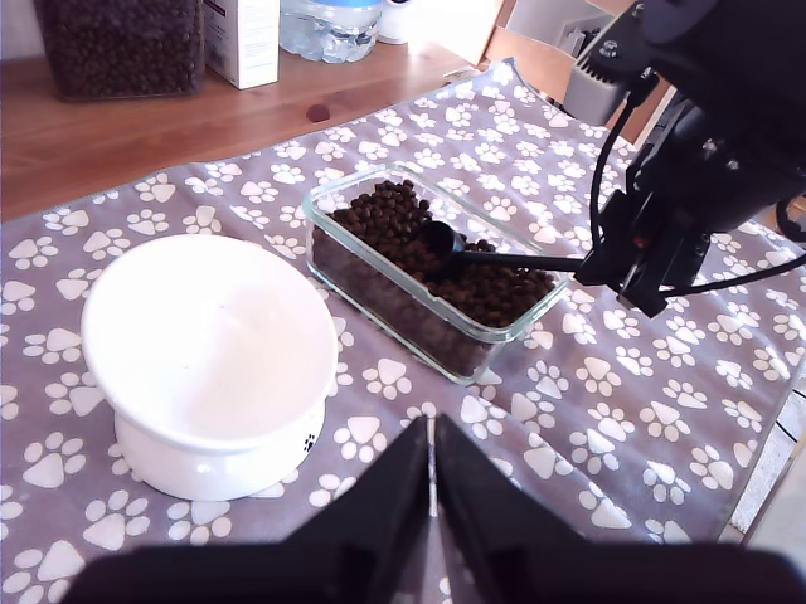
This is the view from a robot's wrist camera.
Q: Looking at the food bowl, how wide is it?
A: Maybe 12.5cm.
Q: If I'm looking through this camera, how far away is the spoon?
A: I'd say 42.6cm.
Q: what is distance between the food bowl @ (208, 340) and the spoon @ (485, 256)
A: Estimated: 20.5cm.
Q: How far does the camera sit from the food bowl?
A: 33.5cm.
